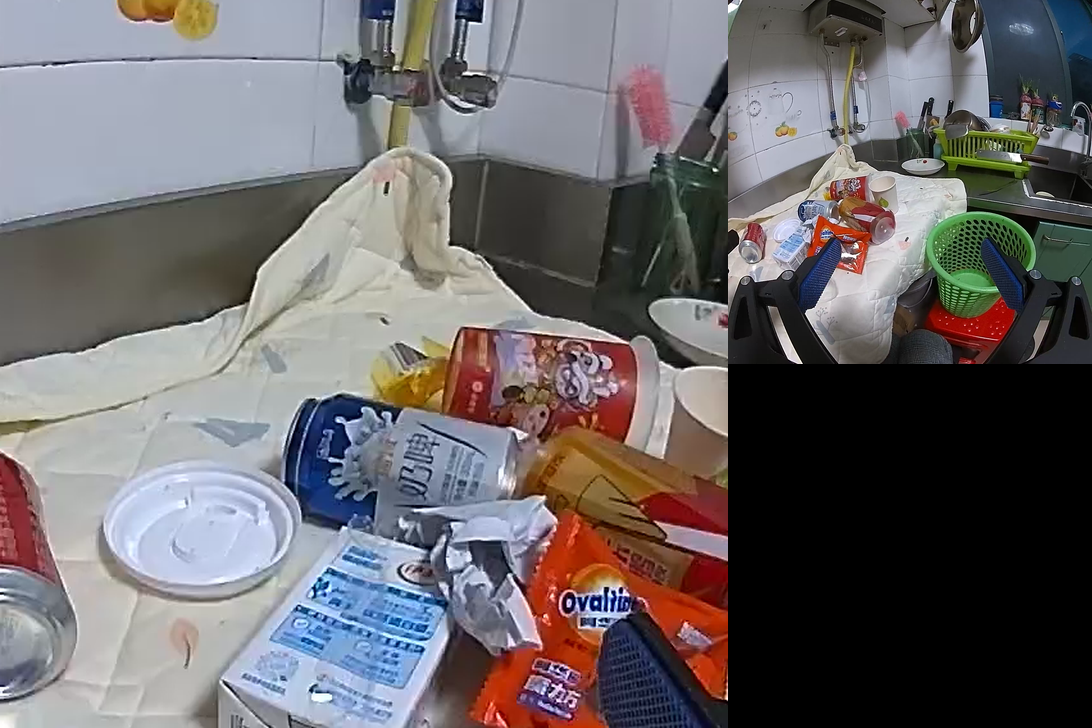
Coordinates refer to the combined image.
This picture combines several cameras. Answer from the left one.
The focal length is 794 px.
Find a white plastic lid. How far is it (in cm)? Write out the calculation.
Pixel: (201, 527)
Edge pixels: (105, 510), (287, 552)
Span in pixels = sqrt((287 - 105)^2 + (552 - 510)^2) = 187 px
Physical span ≈ 9.3 cm
Distance = focal length * physical span / span in pixels = 794 * 9.3 / 187 = 39.5 cm
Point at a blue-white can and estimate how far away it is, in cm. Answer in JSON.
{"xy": [397, 457], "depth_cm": 37.2}
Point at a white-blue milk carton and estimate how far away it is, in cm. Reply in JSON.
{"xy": [340, 661], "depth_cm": 26.6}
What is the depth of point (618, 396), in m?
0.417
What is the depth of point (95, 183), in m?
0.549
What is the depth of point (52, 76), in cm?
48.8
